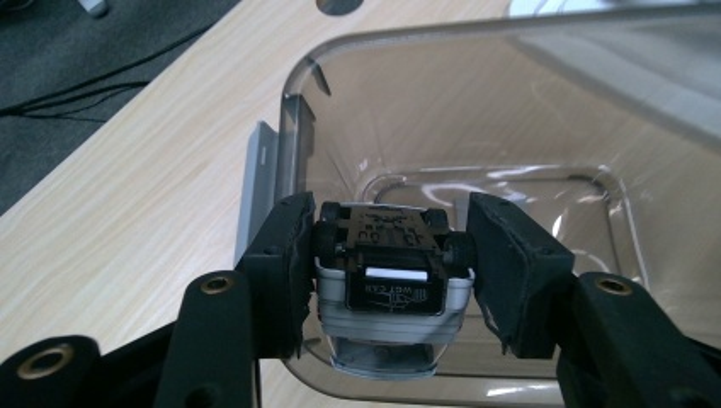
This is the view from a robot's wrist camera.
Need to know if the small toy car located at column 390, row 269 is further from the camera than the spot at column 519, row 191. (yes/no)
no

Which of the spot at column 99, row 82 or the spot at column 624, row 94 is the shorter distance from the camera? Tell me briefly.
The spot at column 624, row 94 is nearer.

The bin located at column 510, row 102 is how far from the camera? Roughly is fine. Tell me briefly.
I'd estimate 30 centimeters.

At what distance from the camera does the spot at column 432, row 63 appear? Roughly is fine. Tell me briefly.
About 33 centimeters from the camera.

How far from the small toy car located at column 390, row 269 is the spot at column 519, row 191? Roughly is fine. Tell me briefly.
Roughly 22 centimeters.

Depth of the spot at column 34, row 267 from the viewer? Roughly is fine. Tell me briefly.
That's 31 centimeters.

